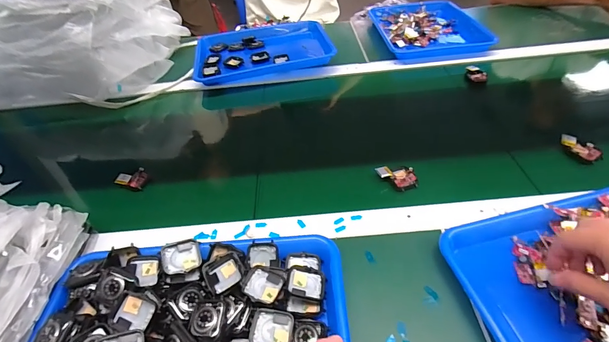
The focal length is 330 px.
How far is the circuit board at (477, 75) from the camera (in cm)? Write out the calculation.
Edges: (464, 74), (487, 74)
True span ≈ 4.8 cm
Span in the image = 487 - 464 = 23 px
Distance = focal length * true span / span in the image = 330 * 4.8 / 23 = 68.9 cm
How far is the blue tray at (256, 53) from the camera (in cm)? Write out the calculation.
Edges: (193, 67), (332, 42)
True span ≈ 35.9 cm
Span in the image = sqrt((332 - 193)^2 + (67 - 42)^2) = 141 px
Distance = focal length * true span / span in the image = 330 * 35.9 / 141 = 84.0 cm
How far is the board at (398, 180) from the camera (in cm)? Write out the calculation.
Edges: (378, 176), (416, 177)
True span ≈ 5.9 cm
Span in the image = sqrt((416 - 378)^2 + (177 - 176)^2) = 38 px
Distance = focal length * true span / span in the image = 330 * 5.9 / 38 = 51.2 cm
